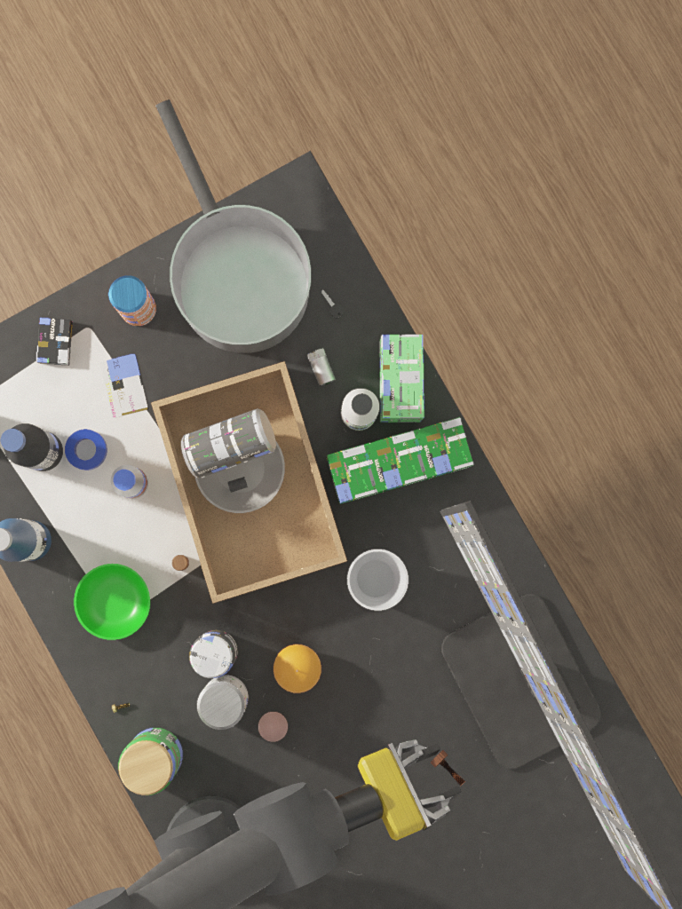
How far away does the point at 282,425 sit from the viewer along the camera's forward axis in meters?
2.241

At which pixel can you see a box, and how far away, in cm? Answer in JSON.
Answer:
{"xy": [401, 378], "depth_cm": 217.6}

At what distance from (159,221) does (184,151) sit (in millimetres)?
941

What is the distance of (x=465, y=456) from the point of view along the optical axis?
7.130 ft

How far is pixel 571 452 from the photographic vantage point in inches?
120.01

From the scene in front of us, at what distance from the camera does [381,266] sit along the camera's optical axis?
10.054 feet

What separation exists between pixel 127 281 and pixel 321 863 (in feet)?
2.739

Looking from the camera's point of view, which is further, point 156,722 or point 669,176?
point 669,176

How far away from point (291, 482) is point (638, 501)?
1052 millimetres

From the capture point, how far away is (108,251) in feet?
10.026

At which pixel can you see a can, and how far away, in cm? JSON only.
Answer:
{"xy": [132, 300], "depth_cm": 211.6}

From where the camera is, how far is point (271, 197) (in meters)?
2.265

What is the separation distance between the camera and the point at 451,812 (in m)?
2.213

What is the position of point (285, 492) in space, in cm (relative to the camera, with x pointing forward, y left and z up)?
(223.4, 8.2, -5.6)

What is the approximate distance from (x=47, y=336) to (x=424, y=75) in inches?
47.85

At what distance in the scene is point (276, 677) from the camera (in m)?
2.175

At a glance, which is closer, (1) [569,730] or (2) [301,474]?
(1) [569,730]

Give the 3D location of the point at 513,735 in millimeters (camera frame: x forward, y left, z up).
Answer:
(2212, -253, -411)

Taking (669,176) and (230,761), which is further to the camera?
(669,176)
